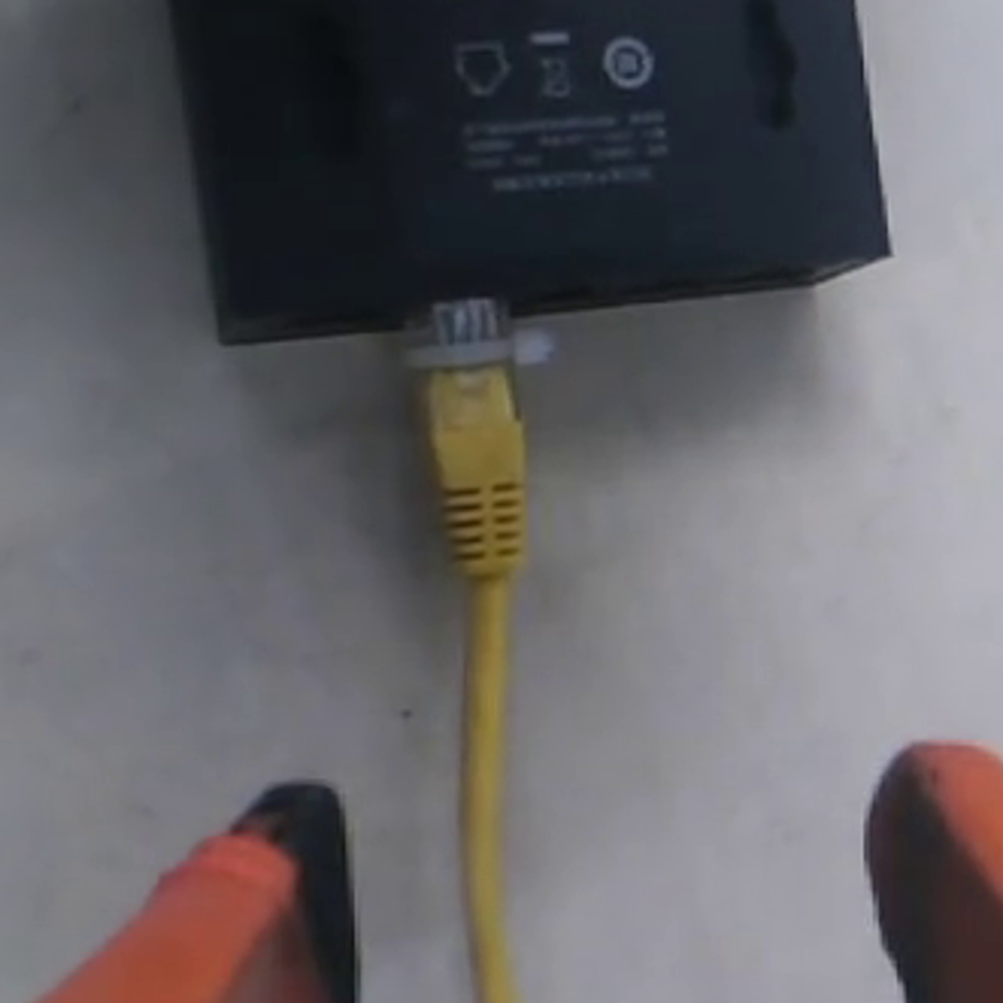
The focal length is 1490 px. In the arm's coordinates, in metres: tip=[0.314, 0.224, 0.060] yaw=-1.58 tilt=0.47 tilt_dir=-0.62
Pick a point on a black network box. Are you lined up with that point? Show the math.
Black network box: pixel (546, 83)
Going straight down, the gripper lands at: (457, 766)
Offset right in the image ≈ 0.004 m
Offset up in the image ≈ 0.080 m
Image right, in the arm's axes = (cos(yaw), sin(yaw)) = (cos(-1.58), sin(-1.58)) = (-0.009, -1.000)
Image up, in the arm's axes = (-sin(yaw), cos(yaw)) = (1.000, -0.009)
Move = offset right * image right + offset up * image up = 0.004 * (-0.009, -1.000) + 0.080 * (1.000, -0.009) = (0.080, -0.005) m
Target = tip + move = (0.314, 0.224) + (0.080, -0.005) = (0.394, 0.219) m
Distance to move = sqrt(0.080^2 + (-0.005)^2) = 0.080 m
Lined up (within 0.02 m)? 0.080 >= 0.02, so no
